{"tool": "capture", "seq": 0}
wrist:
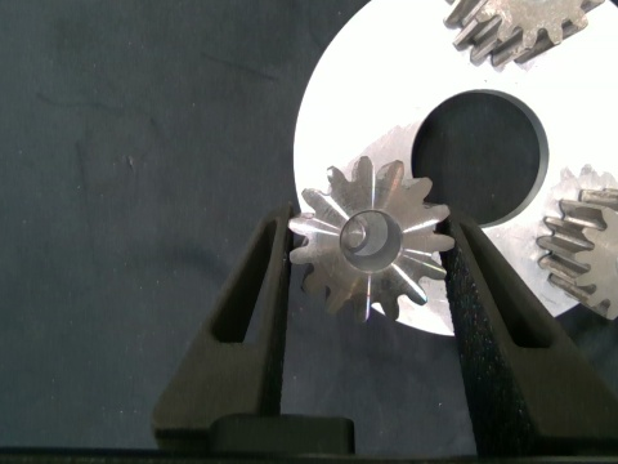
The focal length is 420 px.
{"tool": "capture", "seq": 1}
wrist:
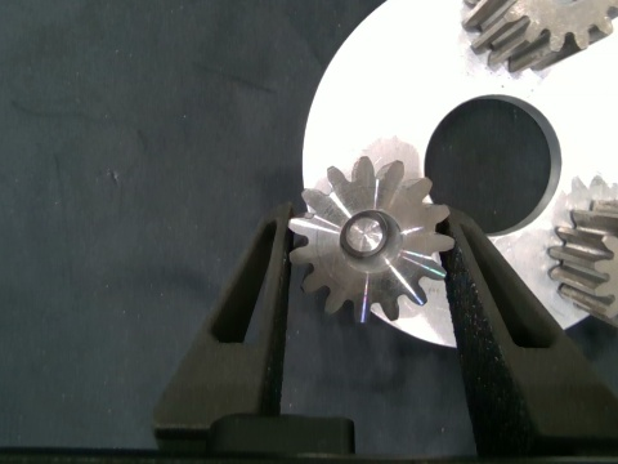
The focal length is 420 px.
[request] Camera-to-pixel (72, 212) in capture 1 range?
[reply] 163 mm
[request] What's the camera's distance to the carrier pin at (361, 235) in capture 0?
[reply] 108 mm
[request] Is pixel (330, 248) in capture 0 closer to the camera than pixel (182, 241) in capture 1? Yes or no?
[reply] yes
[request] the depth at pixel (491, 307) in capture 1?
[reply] 84 mm
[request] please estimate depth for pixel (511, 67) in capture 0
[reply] 150 mm
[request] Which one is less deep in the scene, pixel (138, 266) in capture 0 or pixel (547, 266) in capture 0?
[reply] pixel (547, 266) in capture 0
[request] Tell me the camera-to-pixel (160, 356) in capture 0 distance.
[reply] 187 mm
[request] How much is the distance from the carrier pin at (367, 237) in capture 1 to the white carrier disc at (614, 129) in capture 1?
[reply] 114 mm
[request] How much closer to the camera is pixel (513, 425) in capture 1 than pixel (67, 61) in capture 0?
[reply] 100 mm
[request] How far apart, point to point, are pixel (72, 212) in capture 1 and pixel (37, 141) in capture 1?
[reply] 29 mm
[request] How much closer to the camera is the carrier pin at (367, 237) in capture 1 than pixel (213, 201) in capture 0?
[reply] 64 mm
